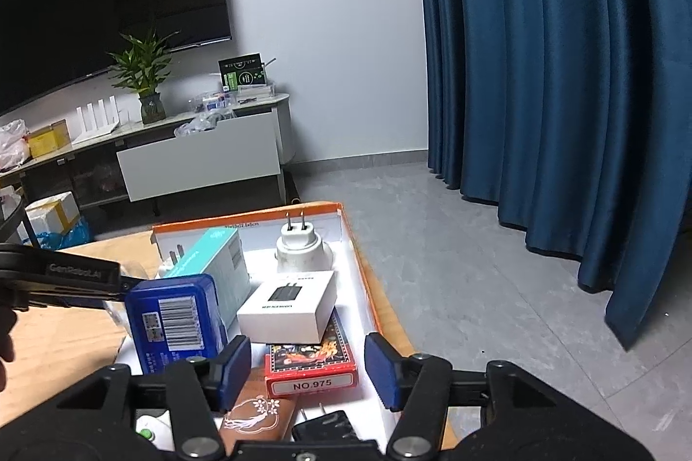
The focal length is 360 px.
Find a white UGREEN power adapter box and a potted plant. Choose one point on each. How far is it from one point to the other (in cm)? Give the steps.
White UGREEN power adapter box: pixel (291, 308), depth ≈ 25.0 cm
Potted plant: pixel (140, 65), depth ≈ 118.9 cm
Difference across the image ≈ 103.5 cm
Depth difference = 118.9 − 25.0 = 93.9 cm
Straight-line distance = √(difference across the image² + depth difference²) = √(103.5² + 93.9²) = 139.7 cm
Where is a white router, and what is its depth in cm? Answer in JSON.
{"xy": [91, 130], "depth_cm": 142.7}
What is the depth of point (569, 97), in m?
0.702
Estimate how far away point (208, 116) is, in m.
1.199
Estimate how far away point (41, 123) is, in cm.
141.0
